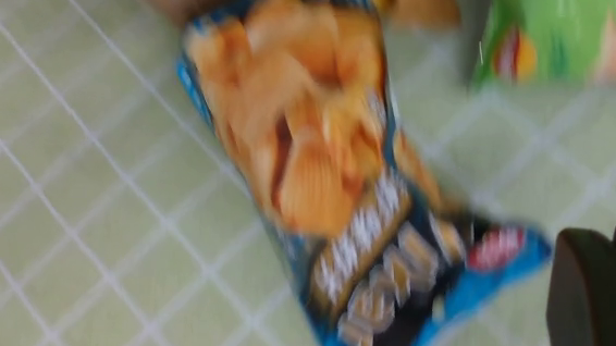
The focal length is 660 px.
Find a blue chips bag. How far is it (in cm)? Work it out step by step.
Pixel: (284, 69)
Edge pixels: (228, 6), (451, 321)
Size in pixels = sqrt((451 - 228)**2 + (321 - 6)**2) = 386 px
Physical size ~ 21.6 cm
Distance from the camera = focal length * physical size / size in pixels = 660 * 21.6 / 386 = 36.9 cm
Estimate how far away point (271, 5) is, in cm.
37.7
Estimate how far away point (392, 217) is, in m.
0.324
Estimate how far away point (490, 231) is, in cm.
33.1
